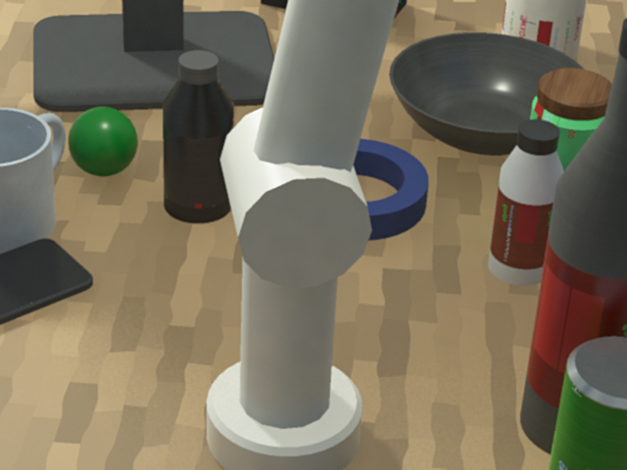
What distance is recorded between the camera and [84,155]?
1.26 meters

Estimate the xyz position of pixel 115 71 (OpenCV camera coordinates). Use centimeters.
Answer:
(-17.9, -14.7, 141.9)

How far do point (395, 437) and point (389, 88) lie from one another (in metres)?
0.47

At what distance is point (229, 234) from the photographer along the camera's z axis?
123.5cm

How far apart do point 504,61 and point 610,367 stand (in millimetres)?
551

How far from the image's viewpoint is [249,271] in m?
0.95

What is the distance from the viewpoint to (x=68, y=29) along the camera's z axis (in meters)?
1.48

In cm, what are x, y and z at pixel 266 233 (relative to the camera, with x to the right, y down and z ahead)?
(-2.6, -0.1, 89.5)

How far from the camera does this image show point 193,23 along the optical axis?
1.50m

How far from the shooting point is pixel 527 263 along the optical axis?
3.886 feet

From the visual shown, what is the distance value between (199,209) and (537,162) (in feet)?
0.89

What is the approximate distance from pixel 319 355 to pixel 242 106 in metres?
0.47

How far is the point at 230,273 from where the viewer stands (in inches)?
46.94

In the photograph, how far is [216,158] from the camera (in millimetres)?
1215

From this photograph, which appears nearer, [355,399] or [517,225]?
[355,399]

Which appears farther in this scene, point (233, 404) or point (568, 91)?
point (568, 91)

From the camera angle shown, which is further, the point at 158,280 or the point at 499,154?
the point at 499,154
